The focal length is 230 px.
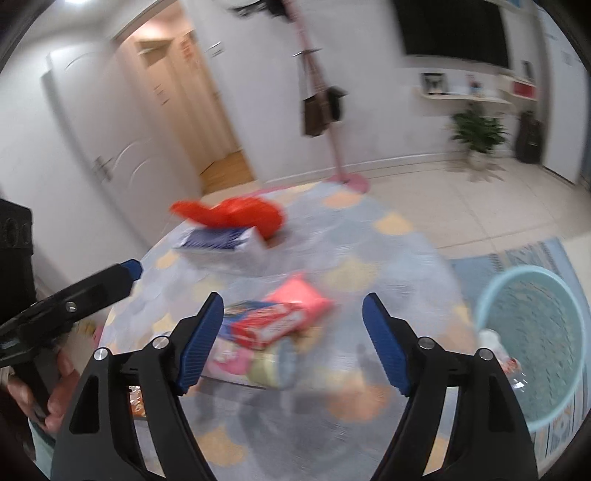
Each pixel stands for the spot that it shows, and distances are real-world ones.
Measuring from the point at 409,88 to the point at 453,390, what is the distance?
5.821ft

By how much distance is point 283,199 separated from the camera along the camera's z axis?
0.386 m

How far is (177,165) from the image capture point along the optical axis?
2.059 m

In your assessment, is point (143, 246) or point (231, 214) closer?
point (231, 214)

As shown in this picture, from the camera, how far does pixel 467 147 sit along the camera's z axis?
54.26 inches

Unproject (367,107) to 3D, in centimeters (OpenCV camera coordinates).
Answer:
(52.2, -96.3, 138.2)

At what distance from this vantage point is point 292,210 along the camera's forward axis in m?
0.359

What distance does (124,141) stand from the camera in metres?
1.302

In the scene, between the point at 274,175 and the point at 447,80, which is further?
the point at 274,175

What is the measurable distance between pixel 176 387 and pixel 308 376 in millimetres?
160

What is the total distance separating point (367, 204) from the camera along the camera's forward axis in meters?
0.315

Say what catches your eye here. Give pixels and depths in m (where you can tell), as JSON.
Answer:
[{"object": "bag", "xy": [240, 216], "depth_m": 0.266}, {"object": "wrapper", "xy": [299, 296], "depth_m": 0.226}, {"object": "packet", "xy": [266, 323], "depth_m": 0.175}, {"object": "pink pack", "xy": [229, 357], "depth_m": 0.170}, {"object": "basket", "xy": [532, 333]}, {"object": "box", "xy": [221, 244], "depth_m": 0.272}]

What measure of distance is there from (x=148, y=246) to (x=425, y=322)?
6.258ft

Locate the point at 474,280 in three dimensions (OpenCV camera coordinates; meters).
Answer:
(0.506, 0.111, 0.489)

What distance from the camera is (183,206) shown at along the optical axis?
24.7cm

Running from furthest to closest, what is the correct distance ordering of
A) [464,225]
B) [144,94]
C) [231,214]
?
[144,94] > [464,225] > [231,214]

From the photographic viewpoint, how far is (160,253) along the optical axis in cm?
40.8

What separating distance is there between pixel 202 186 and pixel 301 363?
107.84 inches
